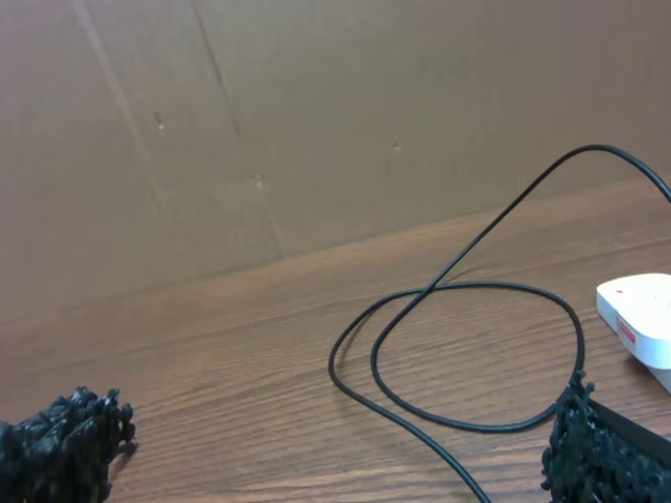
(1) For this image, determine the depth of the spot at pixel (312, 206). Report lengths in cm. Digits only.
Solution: 62.8
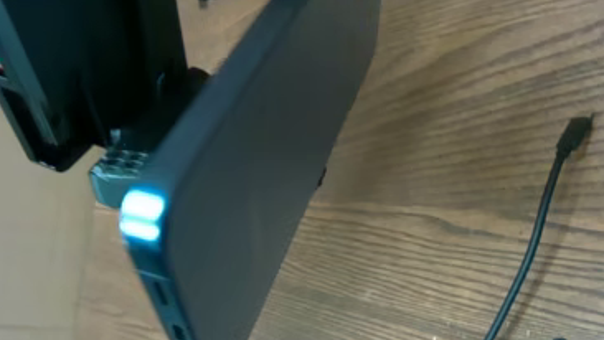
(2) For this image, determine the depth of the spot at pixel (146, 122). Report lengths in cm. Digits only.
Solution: 20.6
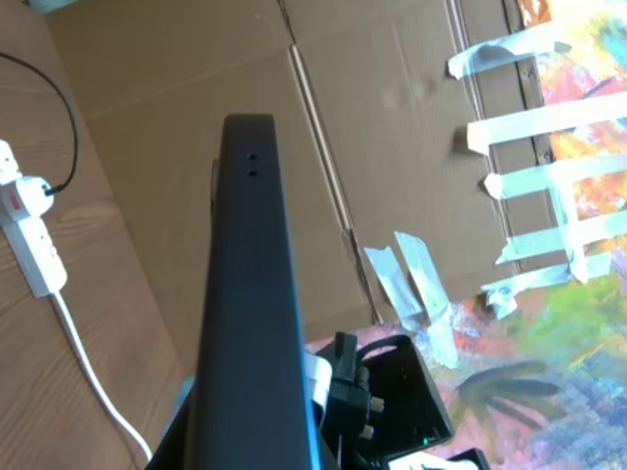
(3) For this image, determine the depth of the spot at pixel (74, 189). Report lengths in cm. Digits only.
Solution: 79.2
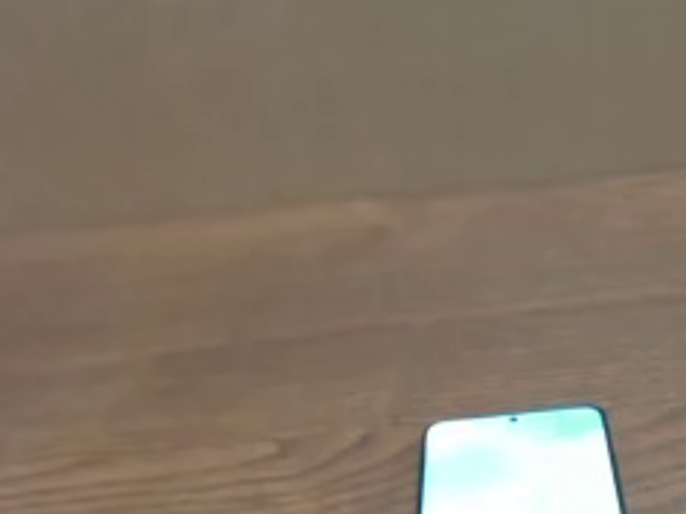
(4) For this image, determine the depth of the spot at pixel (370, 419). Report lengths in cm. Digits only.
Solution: 41.4
